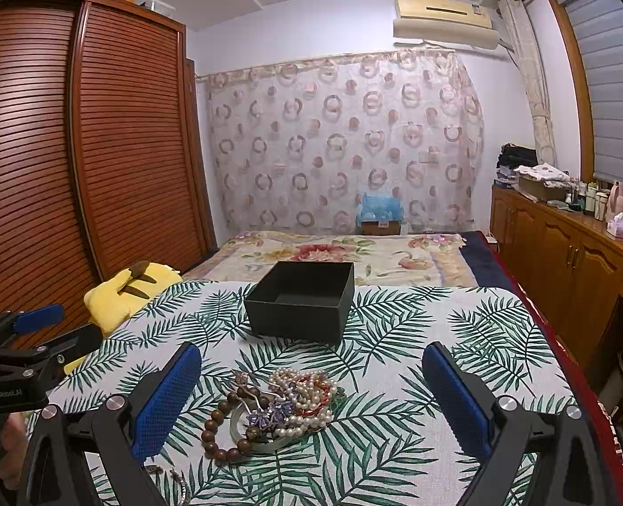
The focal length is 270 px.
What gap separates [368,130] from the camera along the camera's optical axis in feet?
6.486

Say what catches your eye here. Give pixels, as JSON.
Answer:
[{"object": "pale glassy bangle", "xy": [242, 428]}, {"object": "brown wooden bead bracelet", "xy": [220, 433]}]

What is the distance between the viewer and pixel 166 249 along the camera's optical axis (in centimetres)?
117.8

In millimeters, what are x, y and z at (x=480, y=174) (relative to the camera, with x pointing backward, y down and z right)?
(-1880, -668, 1387)

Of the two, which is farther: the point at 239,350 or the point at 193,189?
the point at 193,189

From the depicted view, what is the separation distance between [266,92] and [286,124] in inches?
13.78

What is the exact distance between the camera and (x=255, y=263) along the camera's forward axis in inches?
51.25

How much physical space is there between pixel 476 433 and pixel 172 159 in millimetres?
1469

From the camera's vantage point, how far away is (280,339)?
0.353 metres

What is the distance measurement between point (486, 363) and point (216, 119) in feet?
8.303

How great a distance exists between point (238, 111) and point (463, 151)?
188.4 cm

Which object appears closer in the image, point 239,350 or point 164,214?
point 239,350

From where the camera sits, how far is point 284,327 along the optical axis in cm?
34.5

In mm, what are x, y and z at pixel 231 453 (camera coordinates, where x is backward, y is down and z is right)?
(-181, 172, -70)

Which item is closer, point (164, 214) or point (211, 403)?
point (211, 403)

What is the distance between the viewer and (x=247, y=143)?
2.171 metres

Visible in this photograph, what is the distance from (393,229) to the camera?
1979 mm

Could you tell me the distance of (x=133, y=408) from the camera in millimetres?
62
